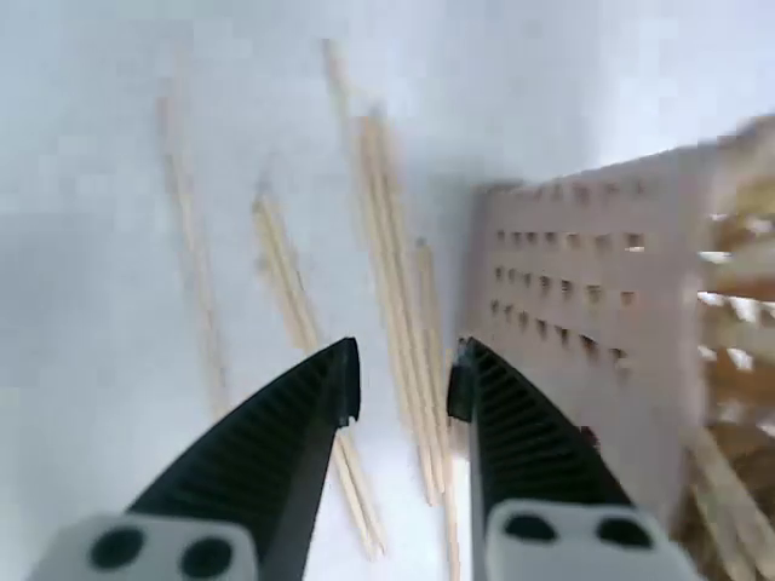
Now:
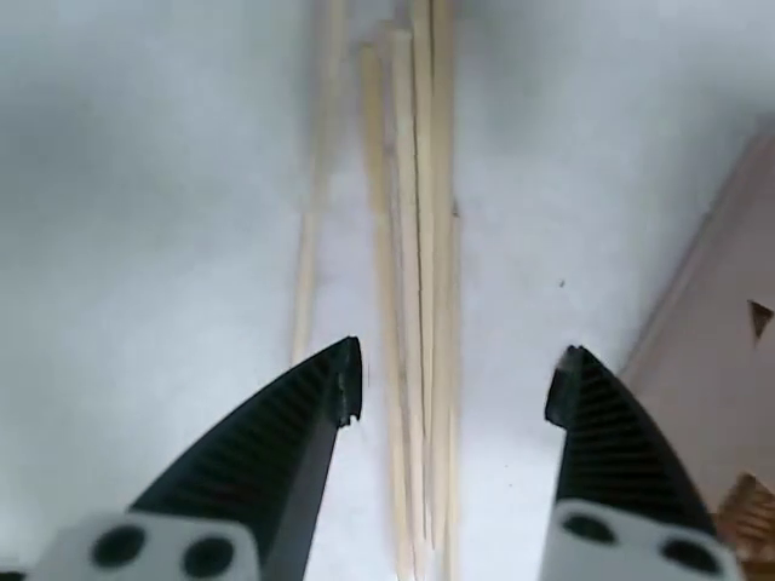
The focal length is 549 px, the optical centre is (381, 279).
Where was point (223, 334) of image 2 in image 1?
[175, 418]
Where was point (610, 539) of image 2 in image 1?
on the gripper
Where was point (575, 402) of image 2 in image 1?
on the gripper
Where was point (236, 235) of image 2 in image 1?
[166, 345]
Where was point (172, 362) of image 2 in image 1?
[143, 448]
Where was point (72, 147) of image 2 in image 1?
[44, 318]
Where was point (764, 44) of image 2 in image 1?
[476, 127]
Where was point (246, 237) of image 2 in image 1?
[173, 345]
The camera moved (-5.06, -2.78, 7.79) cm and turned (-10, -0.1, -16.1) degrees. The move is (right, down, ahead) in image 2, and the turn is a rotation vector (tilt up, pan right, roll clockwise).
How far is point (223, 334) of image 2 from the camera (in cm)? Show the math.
Same point in image 1: (175, 418)
Lens distortion: small
Without the rotation = (175, 418) rotated by (10, 0.1, 16.1) degrees = (163, 260)
Parallax in y = 260 − 334 = -74 px
Pixels from centre = 260 − 279 = -19 px
Depth = (focal length × move down − pixels from centre × move ahead) ÷ parallax = (549 × (-2.78) − (-19) × 7.79) ÷ (-74) = (-1526.22 − (-148.01)) ÷ (-74) = -1378.21 ÷ (-74) = 18.6 cm
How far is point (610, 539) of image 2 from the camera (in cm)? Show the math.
Same point in image 1: it moves with the camera, so can't triangulate
Depth ≈ 7.5 cm
